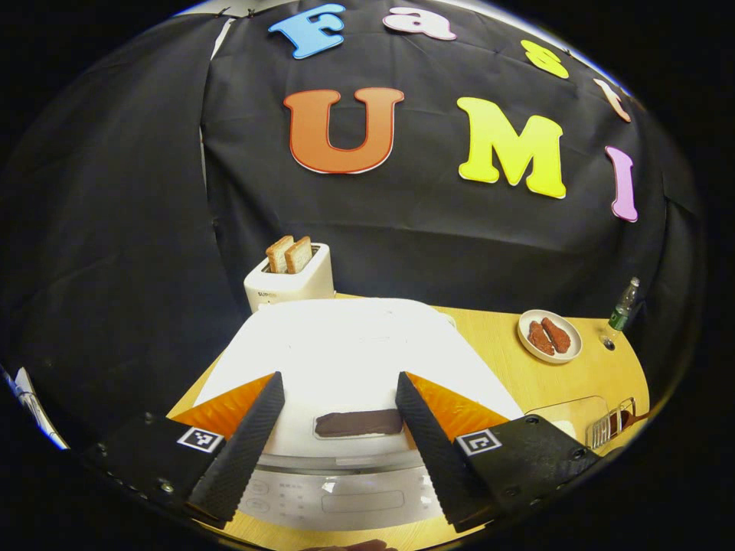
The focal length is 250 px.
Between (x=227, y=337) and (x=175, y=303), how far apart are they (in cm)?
25.0

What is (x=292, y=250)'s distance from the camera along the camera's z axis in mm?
415

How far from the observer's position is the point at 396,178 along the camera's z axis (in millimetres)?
572

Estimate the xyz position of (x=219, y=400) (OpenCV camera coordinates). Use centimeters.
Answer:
(-7.6, 7.4, 9.3)

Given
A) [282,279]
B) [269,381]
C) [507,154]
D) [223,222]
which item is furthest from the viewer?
[223,222]

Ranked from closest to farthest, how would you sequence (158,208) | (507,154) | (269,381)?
(269,381), (158,208), (507,154)

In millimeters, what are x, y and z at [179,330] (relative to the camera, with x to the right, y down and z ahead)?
(-586, 194, 579)

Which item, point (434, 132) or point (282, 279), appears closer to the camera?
point (282, 279)

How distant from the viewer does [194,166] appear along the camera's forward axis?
494 mm

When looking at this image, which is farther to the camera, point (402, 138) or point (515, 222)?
point (515, 222)

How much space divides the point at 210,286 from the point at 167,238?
22.9 cm

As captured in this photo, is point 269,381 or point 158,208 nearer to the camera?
point 269,381

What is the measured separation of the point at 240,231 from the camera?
2.126 ft

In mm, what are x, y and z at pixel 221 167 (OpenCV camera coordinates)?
(-417, -363, 550)

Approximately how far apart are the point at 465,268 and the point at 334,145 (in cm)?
52.1

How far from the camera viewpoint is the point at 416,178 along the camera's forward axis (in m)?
0.570

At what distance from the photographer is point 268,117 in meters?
0.493

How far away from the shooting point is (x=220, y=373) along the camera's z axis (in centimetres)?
14.4

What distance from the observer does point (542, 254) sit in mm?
608

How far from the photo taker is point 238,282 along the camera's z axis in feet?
2.354

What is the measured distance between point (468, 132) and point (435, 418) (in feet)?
2.271

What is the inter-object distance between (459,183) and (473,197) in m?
0.056

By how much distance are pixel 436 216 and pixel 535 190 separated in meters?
0.327
